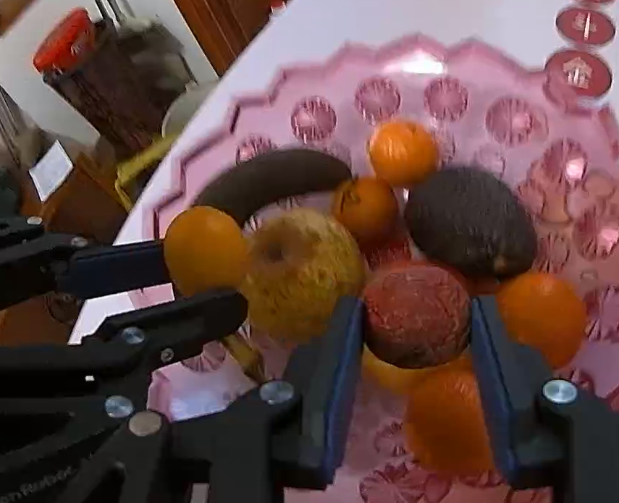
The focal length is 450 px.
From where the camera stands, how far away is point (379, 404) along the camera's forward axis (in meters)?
0.220

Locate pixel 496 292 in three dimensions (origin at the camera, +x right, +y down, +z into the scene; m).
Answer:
(0.084, 0.020, 0.188)

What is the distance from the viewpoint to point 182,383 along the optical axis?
0.215m

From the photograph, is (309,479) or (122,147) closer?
(309,479)

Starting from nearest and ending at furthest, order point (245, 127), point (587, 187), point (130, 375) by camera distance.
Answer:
point (130, 375)
point (587, 187)
point (245, 127)

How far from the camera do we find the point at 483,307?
10.8cm

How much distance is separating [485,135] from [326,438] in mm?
216

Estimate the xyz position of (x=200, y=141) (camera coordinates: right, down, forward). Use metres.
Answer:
(-0.071, -0.067, 0.270)

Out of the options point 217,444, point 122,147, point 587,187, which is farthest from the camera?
point 122,147

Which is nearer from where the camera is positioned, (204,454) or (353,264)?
(204,454)

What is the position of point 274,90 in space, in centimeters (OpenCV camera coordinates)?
(-2.5, -10.1, 27.1)

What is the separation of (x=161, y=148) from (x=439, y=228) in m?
1.186

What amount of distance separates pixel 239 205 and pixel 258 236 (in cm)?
2.8

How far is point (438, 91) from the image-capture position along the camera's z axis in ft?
0.813

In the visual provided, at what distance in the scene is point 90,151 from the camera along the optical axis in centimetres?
132.0

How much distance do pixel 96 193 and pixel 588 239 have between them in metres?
1.263

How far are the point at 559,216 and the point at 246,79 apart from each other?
0.300m

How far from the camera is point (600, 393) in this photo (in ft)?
0.476

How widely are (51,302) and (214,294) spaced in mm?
1071

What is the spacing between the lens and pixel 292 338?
0.217 m

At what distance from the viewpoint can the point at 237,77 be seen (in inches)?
15.55

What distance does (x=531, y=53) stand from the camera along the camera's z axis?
0.294 m

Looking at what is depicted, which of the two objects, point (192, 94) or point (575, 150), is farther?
point (192, 94)
